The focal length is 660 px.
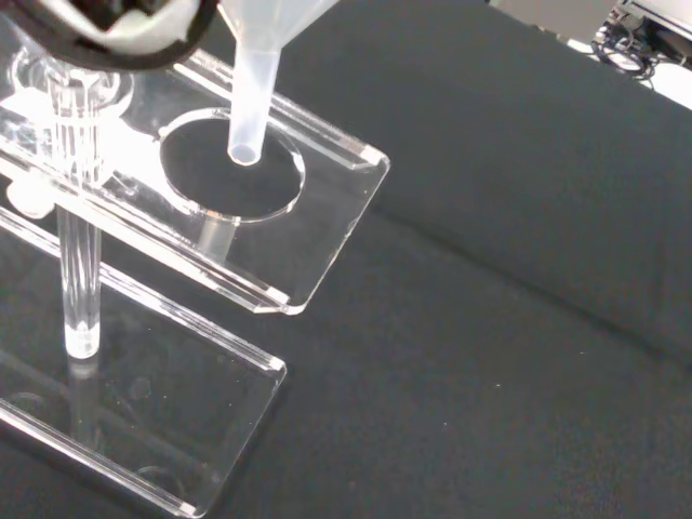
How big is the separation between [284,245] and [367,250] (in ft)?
0.848

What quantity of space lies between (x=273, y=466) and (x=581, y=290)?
0.885 feet

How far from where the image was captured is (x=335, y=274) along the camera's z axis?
430mm

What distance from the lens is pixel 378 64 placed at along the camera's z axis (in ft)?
1.885

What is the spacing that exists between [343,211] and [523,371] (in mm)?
267

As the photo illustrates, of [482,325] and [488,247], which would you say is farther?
[488,247]

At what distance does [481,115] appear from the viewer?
1.895 feet

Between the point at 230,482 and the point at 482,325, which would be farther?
the point at 482,325

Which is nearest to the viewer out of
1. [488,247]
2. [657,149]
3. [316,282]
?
[316,282]

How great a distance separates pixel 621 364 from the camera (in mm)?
459

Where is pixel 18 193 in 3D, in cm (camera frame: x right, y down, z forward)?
(-10.7, -2.2, 21.7)

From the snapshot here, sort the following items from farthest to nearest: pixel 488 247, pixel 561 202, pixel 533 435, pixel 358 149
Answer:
pixel 561 202, pixel 488 247, pixel 533 435, pixel 358 149

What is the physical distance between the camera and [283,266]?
18.9 centimetres

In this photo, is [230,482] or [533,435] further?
[533,435]

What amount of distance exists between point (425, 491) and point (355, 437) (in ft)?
0.157

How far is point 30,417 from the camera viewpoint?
12.71 inches

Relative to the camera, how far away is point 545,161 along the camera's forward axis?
0.566 metres

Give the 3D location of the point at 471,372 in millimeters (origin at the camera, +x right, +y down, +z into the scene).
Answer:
(77, 71, 418)

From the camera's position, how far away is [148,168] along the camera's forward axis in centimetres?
19.8

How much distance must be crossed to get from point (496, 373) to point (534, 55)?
0.374 metres

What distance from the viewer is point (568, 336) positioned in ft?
1.508

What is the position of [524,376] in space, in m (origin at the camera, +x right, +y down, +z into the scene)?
(0.113, 0.075, 0.428)

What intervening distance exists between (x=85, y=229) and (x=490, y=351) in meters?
0.268
